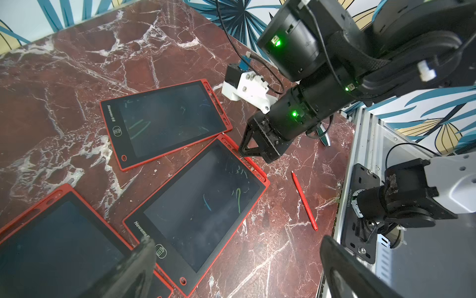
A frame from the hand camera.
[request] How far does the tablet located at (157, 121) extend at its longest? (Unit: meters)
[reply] Around 0.223 m.
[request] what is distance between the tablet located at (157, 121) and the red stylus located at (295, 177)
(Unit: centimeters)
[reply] Around 30.8 cm.
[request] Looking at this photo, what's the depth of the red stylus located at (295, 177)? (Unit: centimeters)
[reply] Around 36.6 cm.
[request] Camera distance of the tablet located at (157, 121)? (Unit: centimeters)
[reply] Around 33.5 cm.
